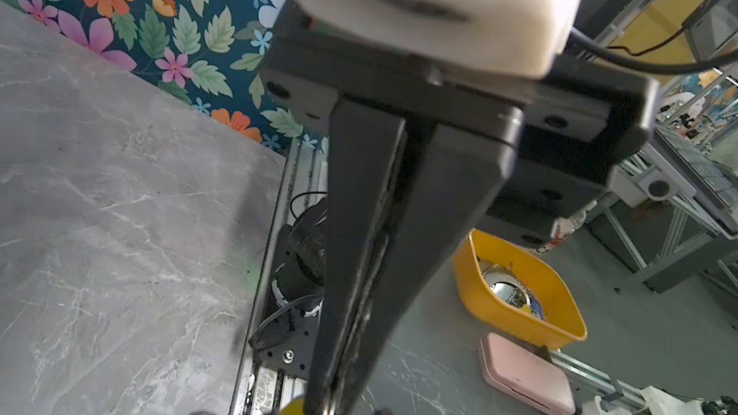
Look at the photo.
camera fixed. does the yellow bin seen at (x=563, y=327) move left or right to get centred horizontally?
left
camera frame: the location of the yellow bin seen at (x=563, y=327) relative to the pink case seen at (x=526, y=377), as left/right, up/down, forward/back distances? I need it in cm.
right by 12.5 cm, up by 3.1 cm, forward by 12.5 cm
